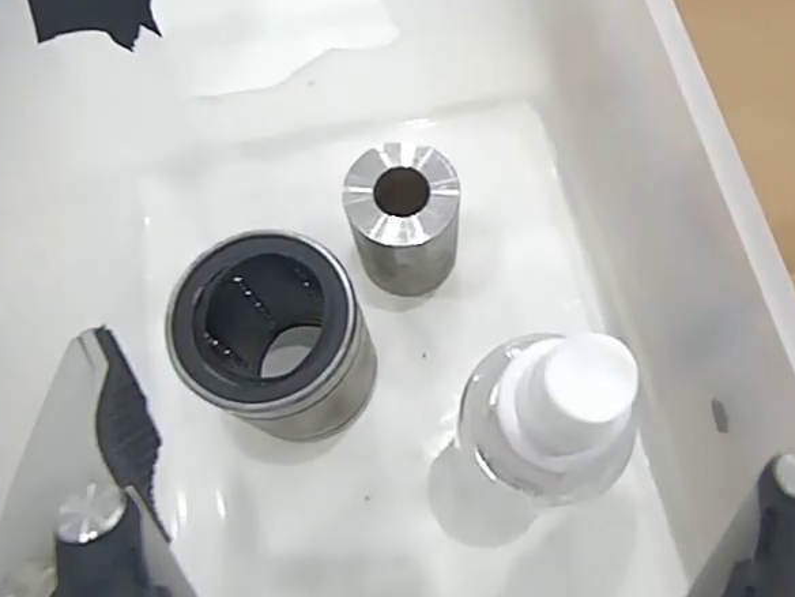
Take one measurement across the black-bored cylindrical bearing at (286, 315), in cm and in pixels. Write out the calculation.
Real size ≈ 5.0 cm
Edges: (234, 415), (322, 249)
Size in the image = √((322 - 234)² + (415 - 249)²) = 188 px
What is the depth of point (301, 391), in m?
0.17
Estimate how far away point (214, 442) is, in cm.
23.1
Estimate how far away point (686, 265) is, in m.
0.19
